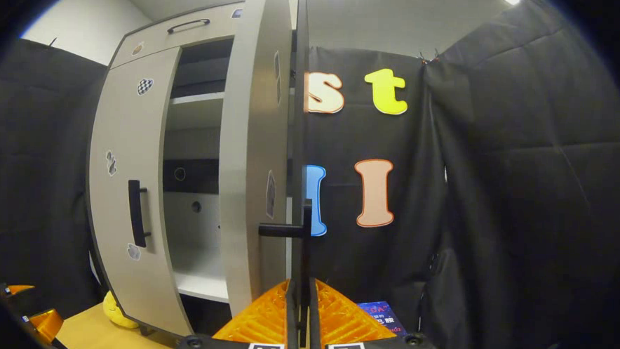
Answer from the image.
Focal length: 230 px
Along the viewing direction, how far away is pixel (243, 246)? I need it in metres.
0.106 metres

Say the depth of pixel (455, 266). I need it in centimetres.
71.7 centimetres

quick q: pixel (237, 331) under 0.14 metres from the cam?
yep

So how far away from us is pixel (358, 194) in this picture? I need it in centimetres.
91.8 centimetres

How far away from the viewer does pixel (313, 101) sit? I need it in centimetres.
95.0 centimetres

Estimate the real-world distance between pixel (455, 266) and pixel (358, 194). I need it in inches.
21.9 inches

